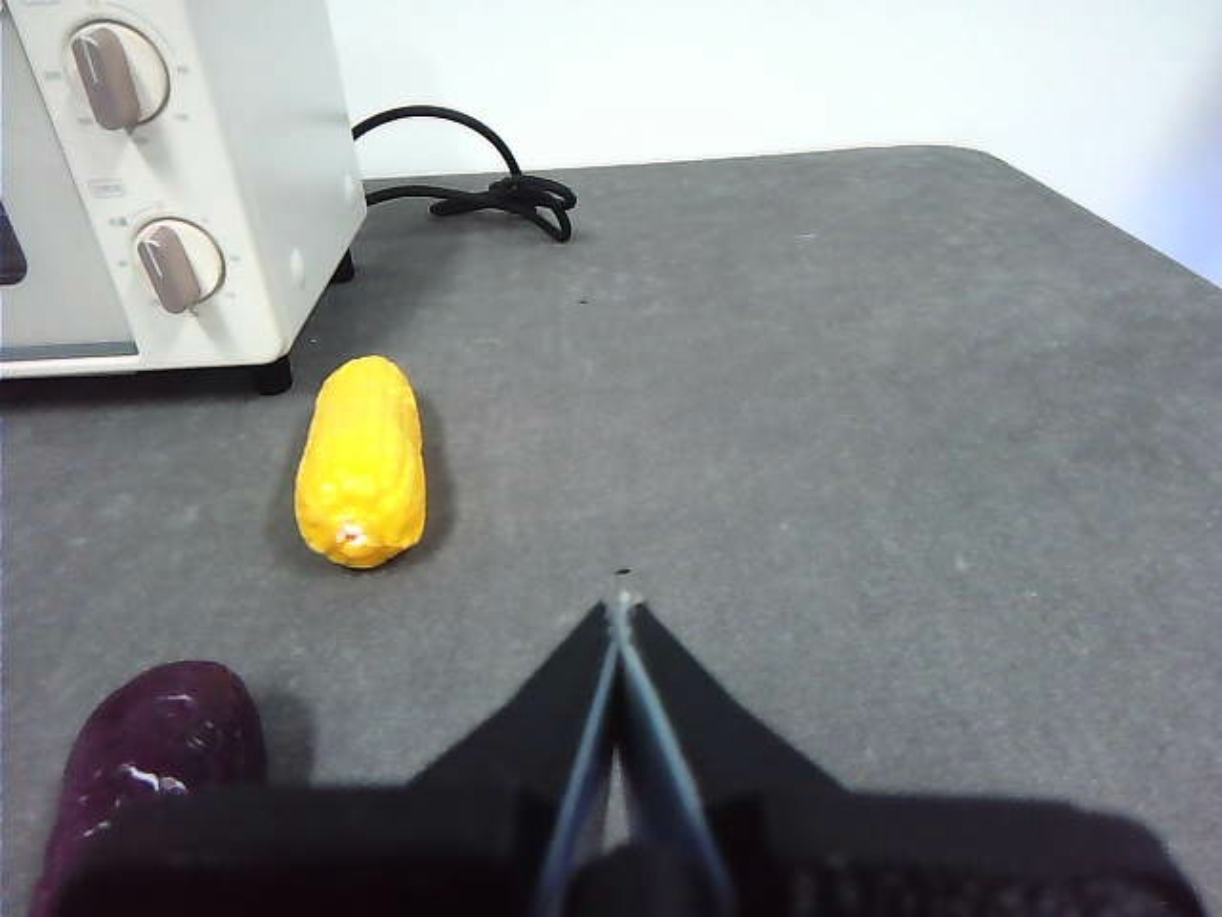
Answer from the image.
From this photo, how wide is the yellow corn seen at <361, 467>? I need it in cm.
4.5 cm
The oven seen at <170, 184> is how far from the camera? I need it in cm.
34.8 cm
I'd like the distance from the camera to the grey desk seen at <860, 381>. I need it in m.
0.429 m
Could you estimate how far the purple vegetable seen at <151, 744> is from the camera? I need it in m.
0.204 m
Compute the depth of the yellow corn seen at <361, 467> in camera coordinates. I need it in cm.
30.5 cm
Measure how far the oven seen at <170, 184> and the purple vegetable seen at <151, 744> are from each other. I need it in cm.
23.9 cm
